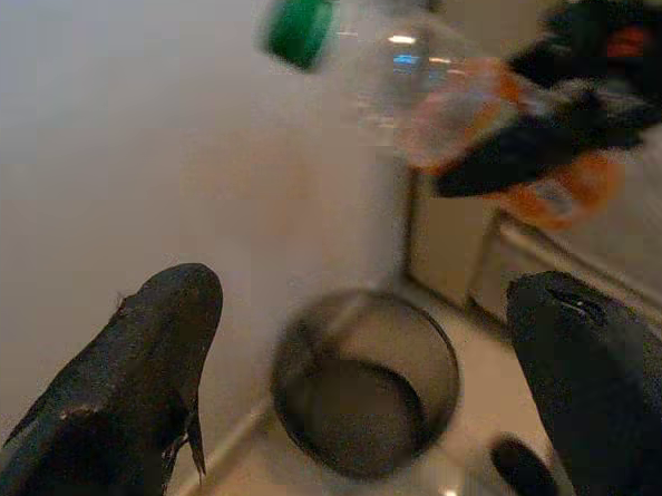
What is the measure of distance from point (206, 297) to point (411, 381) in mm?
736

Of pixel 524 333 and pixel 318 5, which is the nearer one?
pixel 524 333

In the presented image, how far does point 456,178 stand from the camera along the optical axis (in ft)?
0.674

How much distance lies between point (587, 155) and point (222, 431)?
634mm

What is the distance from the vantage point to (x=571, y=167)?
0.622 ft

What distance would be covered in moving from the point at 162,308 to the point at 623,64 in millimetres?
179

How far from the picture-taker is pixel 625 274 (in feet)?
1.880

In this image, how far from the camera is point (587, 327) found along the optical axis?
7.3 centimetres

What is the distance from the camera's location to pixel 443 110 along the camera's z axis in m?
0.193

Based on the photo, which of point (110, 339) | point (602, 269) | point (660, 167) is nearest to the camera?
point (110, 339)

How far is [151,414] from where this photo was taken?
0.220 ft

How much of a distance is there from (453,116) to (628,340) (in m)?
0.141

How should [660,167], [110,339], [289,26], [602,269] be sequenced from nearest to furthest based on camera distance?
[110,339] → [289,26] → [660,167] → [602,269]

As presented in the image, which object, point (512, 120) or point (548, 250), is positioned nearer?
point (512, 120)

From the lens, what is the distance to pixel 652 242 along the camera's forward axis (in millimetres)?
519

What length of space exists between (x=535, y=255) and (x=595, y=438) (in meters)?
0.639

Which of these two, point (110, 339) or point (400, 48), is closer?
point (110, 339)

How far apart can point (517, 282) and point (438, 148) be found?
11.4cm

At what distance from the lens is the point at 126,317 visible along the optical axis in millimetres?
74

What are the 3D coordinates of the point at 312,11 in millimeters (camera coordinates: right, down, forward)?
(-7, -88, 169)

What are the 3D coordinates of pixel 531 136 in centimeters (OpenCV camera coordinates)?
(7.9, -4.4, 18.0)

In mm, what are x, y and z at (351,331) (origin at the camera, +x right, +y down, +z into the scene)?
(36, 147, 796)

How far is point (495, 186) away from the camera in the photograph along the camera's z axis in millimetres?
199
